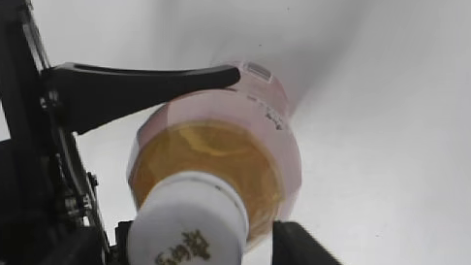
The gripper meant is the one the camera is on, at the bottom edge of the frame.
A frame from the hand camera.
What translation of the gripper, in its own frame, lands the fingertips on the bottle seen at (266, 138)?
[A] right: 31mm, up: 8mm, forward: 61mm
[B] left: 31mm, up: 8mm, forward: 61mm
A
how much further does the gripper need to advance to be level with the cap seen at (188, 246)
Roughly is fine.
8mm
